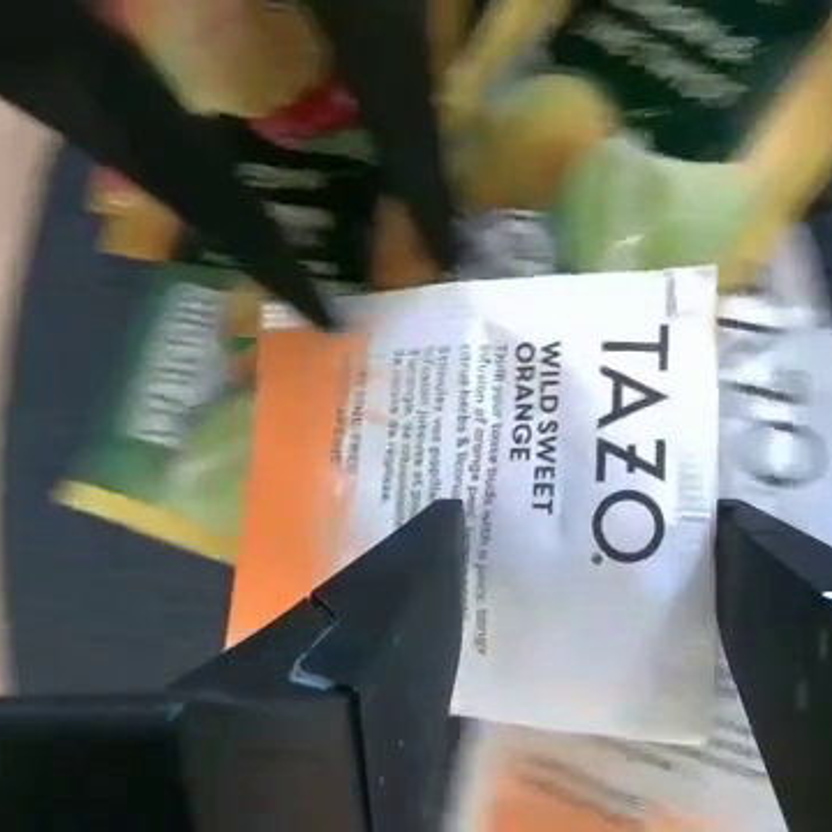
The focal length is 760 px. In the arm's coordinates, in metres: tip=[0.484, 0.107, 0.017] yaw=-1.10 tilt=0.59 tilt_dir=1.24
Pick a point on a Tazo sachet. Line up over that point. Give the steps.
Tazo sachet: pixel (581, 500)
Spot straight below the gripper: (602, 543)
Gap right in the picture: about -0.004 m
Gap up in the picture: about 0.006 m
Picture right, in the arm's axes = (cos(yaw), sin(yaw)) = (cos(-1.10), sin(-1.10)) = (0.454, -0.891)
Picture up, in the arm's axes = (-sin(yaw), cos(yaw)) = (0.891, 0.454)
Move = gap right * picture right + gap up * picture up = -0.004 * (0.454, -0.891) + 0.006 * (0.891, 0.454) = (0.004, 0.006) m
Goal = tip + move = (0.484, 0.107) + (0.004, 0.006) = (0.488, 0.113) m
Length of the move = sqrt(0.004^2 + 0.006^2) = 0.007 m
Lined up before moving (within 0.02 m)? 0.007 < 0.02, so yes
